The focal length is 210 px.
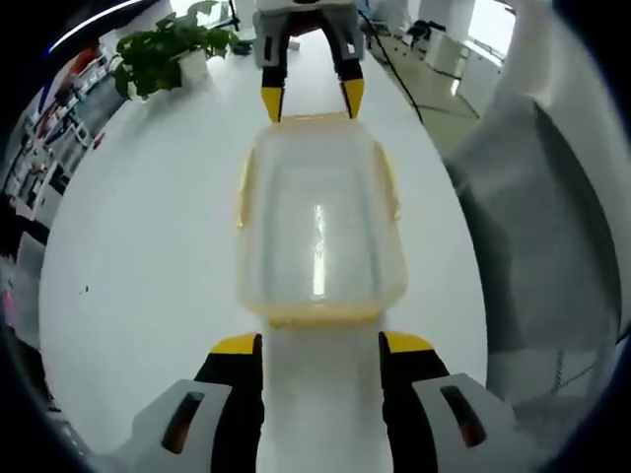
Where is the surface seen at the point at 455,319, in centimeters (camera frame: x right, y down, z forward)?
(14.2, 8.6, 17.4)

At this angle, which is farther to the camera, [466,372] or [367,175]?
[367,175]

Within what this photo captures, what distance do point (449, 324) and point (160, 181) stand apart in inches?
17.18

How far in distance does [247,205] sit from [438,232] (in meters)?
0.221

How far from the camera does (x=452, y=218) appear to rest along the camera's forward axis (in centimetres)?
22.1

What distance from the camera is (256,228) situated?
21.7 centimetres

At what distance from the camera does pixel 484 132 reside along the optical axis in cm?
19.1

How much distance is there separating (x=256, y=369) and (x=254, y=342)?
0.016m

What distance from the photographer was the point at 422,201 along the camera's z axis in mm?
230

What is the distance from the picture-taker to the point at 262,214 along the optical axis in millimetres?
224

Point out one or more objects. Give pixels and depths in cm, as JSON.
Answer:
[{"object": "white tabletop", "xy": [148, 227], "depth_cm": 22.1}]

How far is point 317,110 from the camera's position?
0.303 metres

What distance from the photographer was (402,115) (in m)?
0.302

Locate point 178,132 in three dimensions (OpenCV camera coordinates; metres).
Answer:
(-0.282, -0.208, 0.304)

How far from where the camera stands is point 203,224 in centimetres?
22.1

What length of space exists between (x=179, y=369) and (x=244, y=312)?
109 mm

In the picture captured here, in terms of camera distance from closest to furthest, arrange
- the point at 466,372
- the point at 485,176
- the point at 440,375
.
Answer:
the point at 440,375 → the point at 466,372 → the point at 485,176

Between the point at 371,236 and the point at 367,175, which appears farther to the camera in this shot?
the point at 367,175
